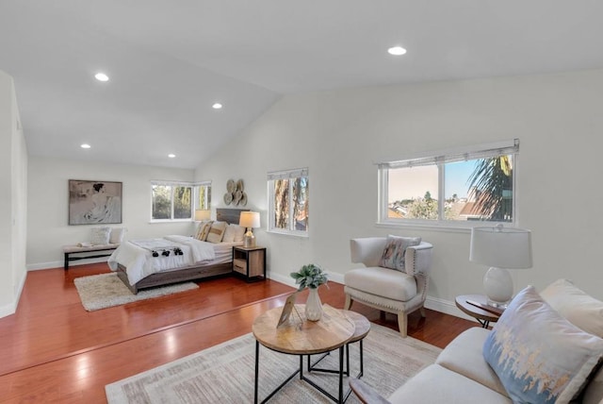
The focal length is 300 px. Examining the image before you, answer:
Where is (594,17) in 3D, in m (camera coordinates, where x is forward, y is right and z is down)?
(1.71, 1.69, -1.06)

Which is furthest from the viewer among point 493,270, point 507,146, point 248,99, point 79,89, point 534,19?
point 248,99

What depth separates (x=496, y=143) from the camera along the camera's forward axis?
2883mm

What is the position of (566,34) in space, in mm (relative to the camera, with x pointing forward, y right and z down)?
(1921, 1718, -1083)

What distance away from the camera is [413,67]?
285 cm

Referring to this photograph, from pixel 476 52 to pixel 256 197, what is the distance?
3935 millimetres

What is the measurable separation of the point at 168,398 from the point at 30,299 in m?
3.43

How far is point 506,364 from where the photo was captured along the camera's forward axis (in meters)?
1.25

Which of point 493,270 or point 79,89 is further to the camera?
point 79,89

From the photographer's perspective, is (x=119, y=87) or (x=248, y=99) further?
(x=248, y=99)

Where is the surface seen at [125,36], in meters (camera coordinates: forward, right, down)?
(2.87, -1.70, -1.60)

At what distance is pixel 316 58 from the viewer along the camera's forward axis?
9.61 ft

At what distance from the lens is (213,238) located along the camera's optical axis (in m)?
5.72

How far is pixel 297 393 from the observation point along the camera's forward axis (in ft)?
6.37

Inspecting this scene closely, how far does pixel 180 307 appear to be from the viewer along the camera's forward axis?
3.72m

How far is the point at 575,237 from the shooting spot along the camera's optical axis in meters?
2.52

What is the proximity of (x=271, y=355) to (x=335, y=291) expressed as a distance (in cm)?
176

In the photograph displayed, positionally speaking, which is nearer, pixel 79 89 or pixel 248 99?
pixel 79 89

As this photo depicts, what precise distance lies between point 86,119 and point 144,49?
2.16 m

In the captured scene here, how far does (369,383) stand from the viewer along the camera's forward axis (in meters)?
2.03

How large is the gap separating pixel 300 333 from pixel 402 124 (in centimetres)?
277

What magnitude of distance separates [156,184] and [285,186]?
3.84m

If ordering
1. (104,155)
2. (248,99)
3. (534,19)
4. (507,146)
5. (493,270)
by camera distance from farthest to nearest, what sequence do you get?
(104,155), (248,99), (507,146), (493,270), (534,19)
